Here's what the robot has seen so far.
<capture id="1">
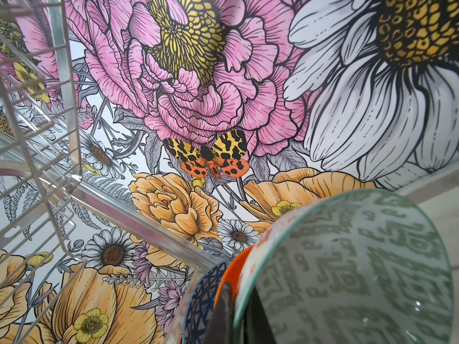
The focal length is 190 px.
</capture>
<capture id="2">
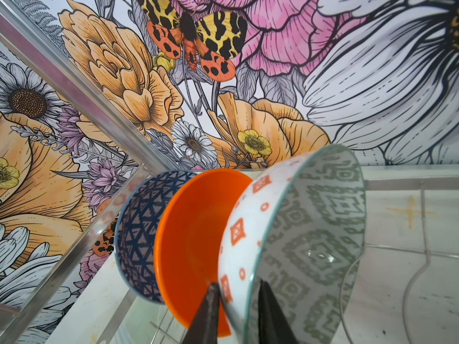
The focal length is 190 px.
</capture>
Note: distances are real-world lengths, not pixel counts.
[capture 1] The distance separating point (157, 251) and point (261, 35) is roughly 56 cm.
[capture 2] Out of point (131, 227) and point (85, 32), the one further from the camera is point (85, 32).
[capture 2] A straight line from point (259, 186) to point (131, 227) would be 12 cm long.
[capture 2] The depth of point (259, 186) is 8 cm.
